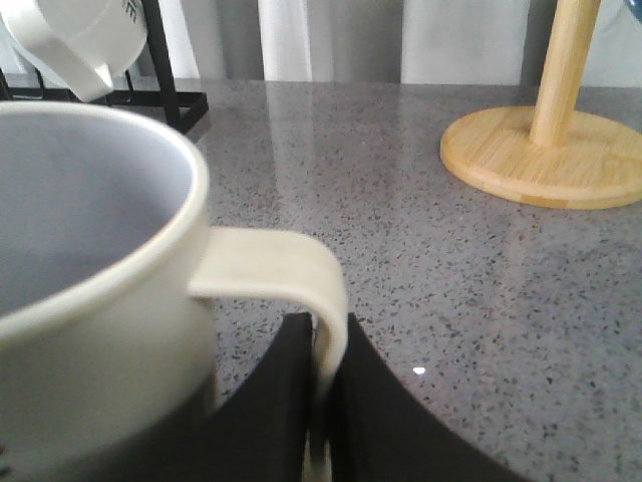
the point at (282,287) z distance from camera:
83 mm
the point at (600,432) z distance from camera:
160 mm
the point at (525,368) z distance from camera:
182 mm
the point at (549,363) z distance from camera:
183 mm
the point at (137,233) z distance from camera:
131 mm
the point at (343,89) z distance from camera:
459 mm
